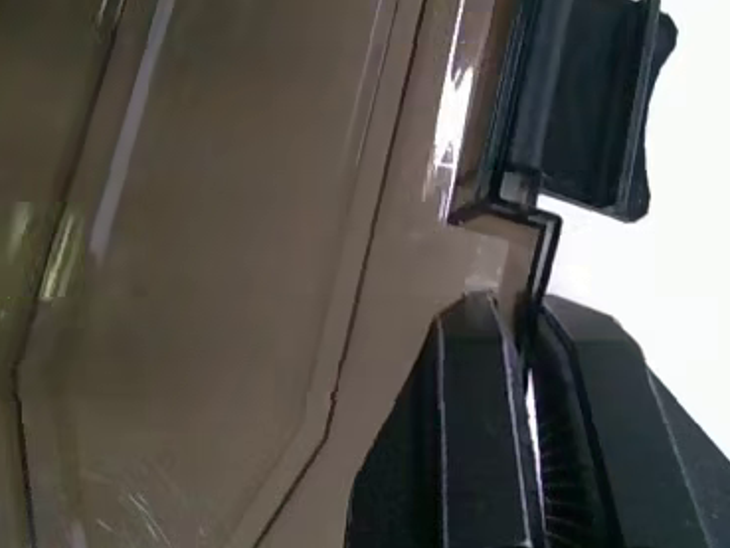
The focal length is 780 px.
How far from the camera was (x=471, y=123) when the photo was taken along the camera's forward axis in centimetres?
11.0

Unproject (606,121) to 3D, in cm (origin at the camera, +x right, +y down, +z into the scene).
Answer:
(3.2, -2.0, 10.4)

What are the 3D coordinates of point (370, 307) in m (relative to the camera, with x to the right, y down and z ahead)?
(0.001, 0.005, 0.113)

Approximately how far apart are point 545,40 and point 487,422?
0.184 feet

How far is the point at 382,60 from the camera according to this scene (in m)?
0.119

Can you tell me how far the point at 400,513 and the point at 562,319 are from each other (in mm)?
35

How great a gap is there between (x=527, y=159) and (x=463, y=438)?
44 millimetres

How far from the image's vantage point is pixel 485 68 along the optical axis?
0.111m

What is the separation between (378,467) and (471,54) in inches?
2.90

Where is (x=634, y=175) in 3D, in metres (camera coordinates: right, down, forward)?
(0.035, -0.013, 0.100)

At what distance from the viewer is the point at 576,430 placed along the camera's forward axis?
0.229 ft

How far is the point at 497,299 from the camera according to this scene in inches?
4.08

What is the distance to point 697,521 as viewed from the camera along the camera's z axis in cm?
6.2

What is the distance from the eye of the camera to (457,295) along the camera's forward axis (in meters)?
0.110

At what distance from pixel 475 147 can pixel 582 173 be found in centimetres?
1.5

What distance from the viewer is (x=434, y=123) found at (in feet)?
0.389

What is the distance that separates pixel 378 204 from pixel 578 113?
0.104 ft

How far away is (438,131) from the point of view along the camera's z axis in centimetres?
11.9
